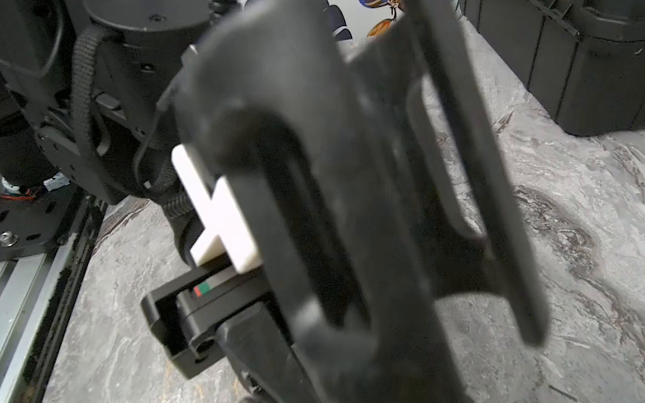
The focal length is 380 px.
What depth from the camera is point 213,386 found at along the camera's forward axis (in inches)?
9.40

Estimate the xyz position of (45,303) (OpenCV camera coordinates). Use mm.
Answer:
(-205, 72, 301)

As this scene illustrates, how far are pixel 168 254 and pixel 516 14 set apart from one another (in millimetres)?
456

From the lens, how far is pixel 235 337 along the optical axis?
14.5cm

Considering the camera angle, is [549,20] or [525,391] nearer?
[525,391]

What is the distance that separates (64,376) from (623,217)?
0.429m

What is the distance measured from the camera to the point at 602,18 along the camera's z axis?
0.969 ft

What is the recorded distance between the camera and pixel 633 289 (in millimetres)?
245

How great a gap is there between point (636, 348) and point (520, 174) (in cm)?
16.6

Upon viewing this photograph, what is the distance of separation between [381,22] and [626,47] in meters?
0.445

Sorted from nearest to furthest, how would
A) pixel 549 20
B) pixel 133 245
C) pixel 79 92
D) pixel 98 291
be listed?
pixel 79 92 → pixel 98 291 → pixel 133 245 → pixel 549 20

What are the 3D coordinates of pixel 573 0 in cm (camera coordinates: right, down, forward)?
(23.0, -17.1, 32.3)

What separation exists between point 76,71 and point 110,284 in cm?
17.9

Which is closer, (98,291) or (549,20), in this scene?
(98,291)

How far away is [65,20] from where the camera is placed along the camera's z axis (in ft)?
0.645

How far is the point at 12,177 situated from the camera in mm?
367

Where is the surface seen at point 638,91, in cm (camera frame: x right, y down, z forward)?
(30.3, -9.8, 33.2)

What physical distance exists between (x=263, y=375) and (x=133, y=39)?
0.135 metres

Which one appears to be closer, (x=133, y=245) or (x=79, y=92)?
(x=79, y=92)

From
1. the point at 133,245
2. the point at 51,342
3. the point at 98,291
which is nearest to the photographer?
the point at 51,342

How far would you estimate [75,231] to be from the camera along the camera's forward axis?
1.161ft

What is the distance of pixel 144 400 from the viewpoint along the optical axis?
0.239 meters

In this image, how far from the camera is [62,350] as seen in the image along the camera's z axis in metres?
0.272
